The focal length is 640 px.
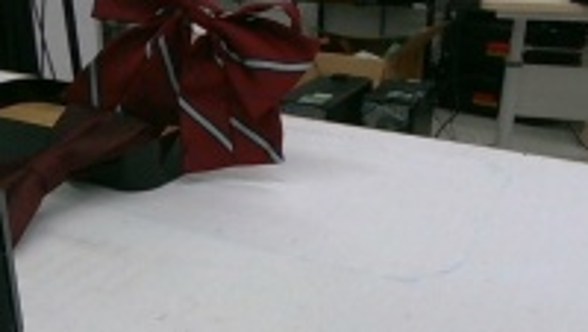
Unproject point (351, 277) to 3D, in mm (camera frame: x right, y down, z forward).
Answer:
(25, 49, 278)

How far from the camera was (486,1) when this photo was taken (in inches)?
54.72

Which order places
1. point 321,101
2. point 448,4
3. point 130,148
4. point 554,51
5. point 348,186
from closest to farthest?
point 130,148 < point 348,186 < point 321,101 < point 554,51 < point 448,4

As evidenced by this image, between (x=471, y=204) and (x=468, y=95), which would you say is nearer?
(x=471, y=204)

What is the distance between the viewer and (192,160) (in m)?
0.373

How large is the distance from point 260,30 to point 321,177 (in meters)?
0.095

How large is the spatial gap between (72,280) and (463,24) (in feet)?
8.827

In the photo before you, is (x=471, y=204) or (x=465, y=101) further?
(x=465, y=101)

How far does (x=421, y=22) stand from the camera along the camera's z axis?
318.0 cm

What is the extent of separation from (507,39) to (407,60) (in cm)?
41.5

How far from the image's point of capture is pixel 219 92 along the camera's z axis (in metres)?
0.371

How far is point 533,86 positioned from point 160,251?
172.1cm

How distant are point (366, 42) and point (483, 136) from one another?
2.225 ft

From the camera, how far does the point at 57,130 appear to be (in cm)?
34.5

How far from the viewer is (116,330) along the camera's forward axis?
9.26 inches

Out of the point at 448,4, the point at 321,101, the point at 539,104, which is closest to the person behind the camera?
the point at 321,101

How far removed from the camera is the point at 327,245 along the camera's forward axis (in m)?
0.305

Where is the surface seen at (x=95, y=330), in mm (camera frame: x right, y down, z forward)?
(-75, 62, 235)

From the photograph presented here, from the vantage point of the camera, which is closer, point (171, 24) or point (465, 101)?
point (171, 24)

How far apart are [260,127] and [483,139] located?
7.776 feet

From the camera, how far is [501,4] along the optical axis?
137.7cm

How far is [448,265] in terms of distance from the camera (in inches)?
11.43

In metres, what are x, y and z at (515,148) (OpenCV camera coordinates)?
(0.836, -0.065, 2.483)
